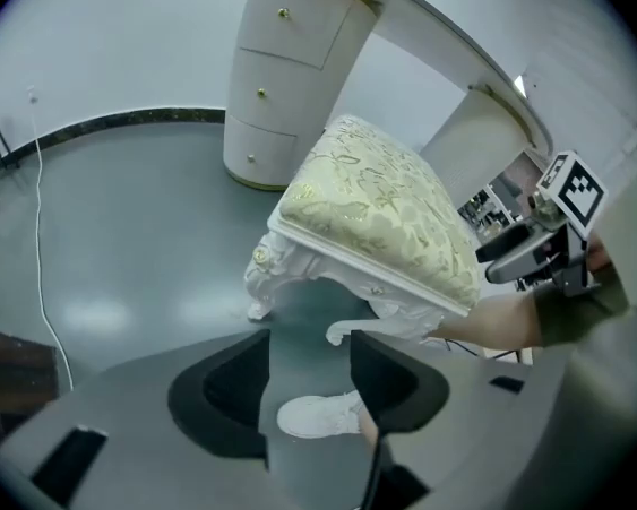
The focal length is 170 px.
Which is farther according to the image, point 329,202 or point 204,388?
point 329,202

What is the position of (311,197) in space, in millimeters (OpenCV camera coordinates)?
(-5, -41, 118)

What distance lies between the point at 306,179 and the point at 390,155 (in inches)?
4.81

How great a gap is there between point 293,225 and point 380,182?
9.1 centimetres

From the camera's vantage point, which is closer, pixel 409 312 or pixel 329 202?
pixel 329 202

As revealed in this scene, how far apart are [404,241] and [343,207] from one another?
0.06 meters

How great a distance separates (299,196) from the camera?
0.12m

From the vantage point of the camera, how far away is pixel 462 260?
15.2 cm

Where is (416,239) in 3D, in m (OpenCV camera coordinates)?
(0.084, -0.013, 0.136)

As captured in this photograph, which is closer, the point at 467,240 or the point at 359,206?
the point at 359,206

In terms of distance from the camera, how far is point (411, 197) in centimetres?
15.9

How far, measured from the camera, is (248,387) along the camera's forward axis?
6.6 centimetres

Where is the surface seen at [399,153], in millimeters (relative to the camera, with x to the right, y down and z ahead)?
(115, -141, 205)

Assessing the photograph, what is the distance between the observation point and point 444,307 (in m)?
0.16

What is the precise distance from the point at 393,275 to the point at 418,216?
0.06 metres

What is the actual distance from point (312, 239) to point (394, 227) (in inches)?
2.60

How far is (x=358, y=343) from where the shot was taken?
8.8cm

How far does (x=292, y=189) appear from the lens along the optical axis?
4.82 inches

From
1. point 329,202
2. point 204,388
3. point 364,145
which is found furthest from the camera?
point 364,145

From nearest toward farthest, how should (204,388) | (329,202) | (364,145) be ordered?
(204,388)
(329,202)
(364,145)

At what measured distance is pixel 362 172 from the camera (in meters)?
0.14

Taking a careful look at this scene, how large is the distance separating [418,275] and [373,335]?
85 mm

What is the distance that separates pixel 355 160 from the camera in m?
0.15
